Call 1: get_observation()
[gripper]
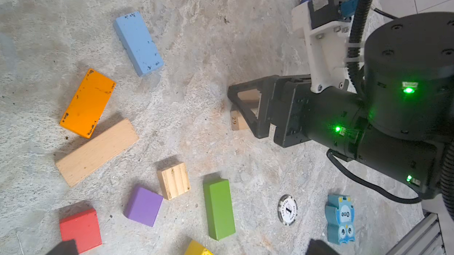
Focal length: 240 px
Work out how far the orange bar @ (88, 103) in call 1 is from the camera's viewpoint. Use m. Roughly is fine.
0.23
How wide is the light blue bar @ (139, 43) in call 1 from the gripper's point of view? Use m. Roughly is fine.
0.03
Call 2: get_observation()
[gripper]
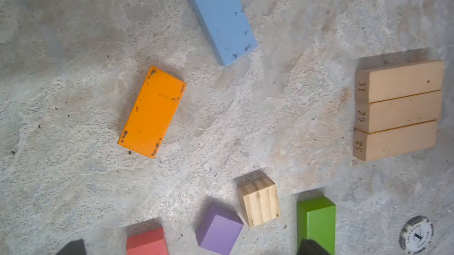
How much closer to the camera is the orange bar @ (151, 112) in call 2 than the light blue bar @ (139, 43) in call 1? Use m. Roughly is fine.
0.09
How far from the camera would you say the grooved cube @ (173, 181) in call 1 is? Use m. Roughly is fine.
0.27
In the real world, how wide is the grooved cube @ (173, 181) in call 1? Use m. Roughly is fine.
0.03
